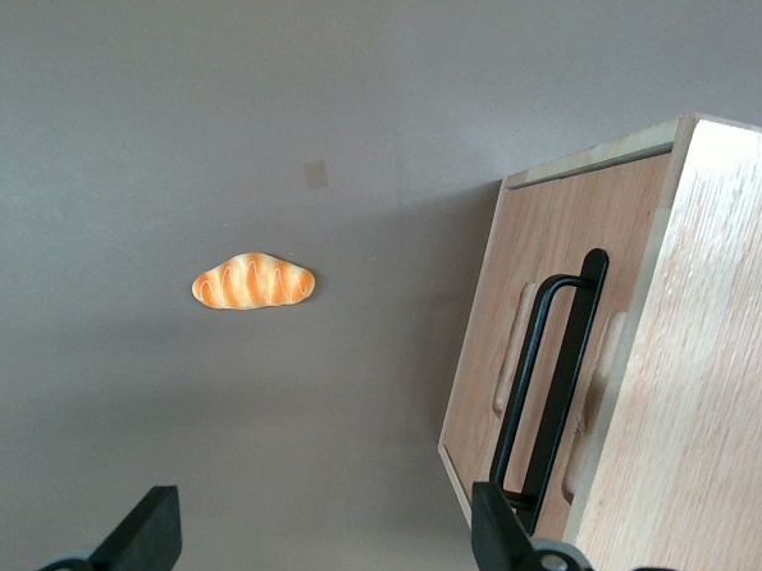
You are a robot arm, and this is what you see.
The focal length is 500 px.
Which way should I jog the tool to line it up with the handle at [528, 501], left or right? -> Right.
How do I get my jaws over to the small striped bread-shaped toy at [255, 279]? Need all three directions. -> 4.0 inches left, 0.8 inches up and 15.5 inches forward.
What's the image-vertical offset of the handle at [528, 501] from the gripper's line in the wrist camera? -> 4.4 inches down.
